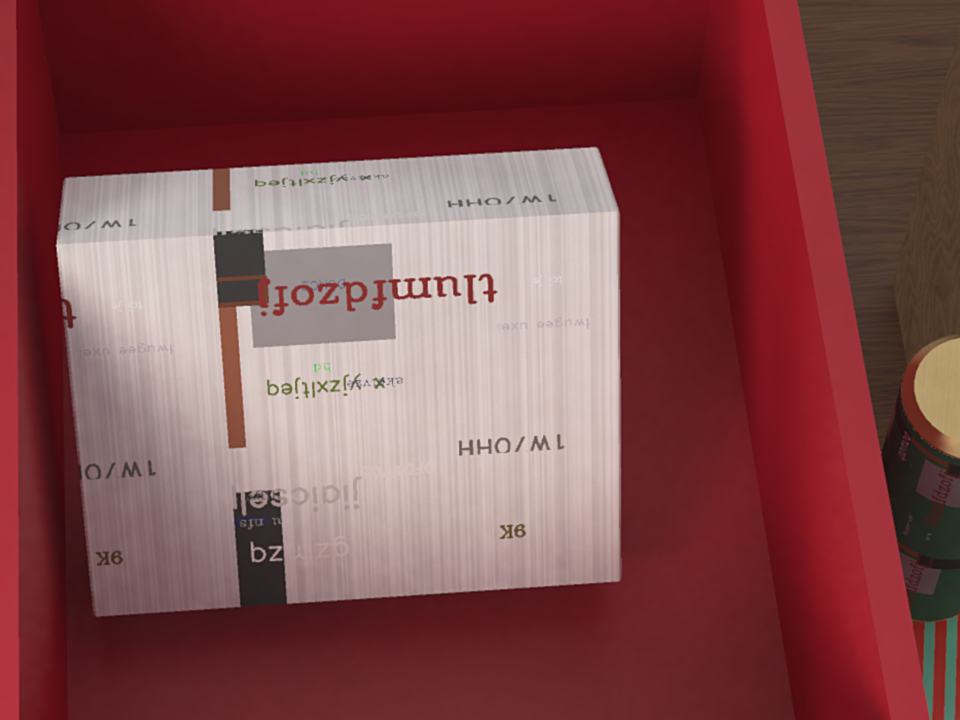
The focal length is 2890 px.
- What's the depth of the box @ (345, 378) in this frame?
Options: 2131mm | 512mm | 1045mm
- 1045mm
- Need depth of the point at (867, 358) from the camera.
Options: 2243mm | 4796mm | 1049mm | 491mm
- 2243mm
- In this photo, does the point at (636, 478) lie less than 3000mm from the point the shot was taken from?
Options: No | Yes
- Yes
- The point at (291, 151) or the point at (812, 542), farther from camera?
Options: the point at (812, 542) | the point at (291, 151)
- the point at (291, 151)
